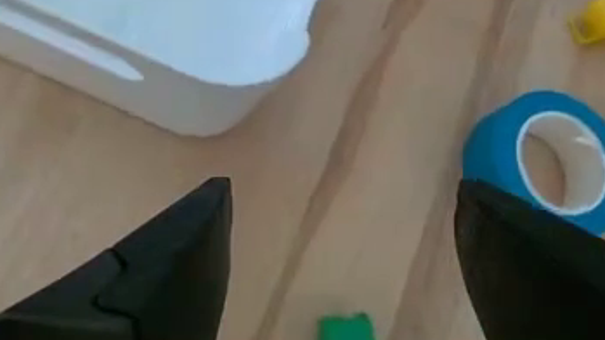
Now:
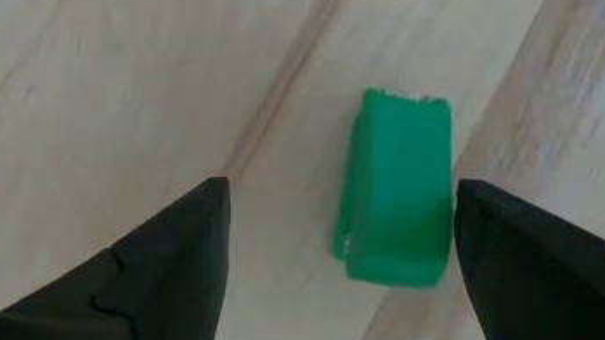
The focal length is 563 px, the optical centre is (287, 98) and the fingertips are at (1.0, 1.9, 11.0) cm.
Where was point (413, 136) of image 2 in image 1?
out of view
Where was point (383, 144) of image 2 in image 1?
out of view
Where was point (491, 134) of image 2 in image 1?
[401, 336]
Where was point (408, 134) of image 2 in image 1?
out of view
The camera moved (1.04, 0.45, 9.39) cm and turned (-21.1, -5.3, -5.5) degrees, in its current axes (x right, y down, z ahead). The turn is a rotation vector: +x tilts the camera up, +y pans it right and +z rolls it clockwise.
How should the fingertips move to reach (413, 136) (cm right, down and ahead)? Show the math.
Match in image 1: out of view, so can't triangulate
Depth ≈ 11.1 cm
Right of the camera = (x - centre x) · depth / focal length = (413 - 287) · 11.1 / 563 = 2.5 cm
Down from the camera = (y - centre y) · depth / focal length = (136 - 98) · 11.1 / 563 = 0.7 cm
Offset = (right, down, depth) - fingertips = (2.5, 0.7, 11.1) - (1.0, 1.9, 11.0) = (1.5, -1.2, 0.1) cm
If I closed now, would that point be between the fingertips? maybe
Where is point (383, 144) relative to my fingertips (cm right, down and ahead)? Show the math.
Match in image 1: out of view, so can't triangulate
Depth ≈ 11.1 cm
Right of the camera = (x - centre x) · depth / focal length = (383 - 287) · 11.1 / 563 = 1.9 cm
Down from the camera = (y - centre y) · depth / focal length = (144 - 98) · 11.1 / 563 = 0.9 cm
Offset = (right, down, depth) - fingertips = (1.9, 0.9, 11.1) - (1.0, 1.9, 11.0) = (0.9, -1.0, 0.1) cm
If I closed now, would that point be between the fingertips? yes
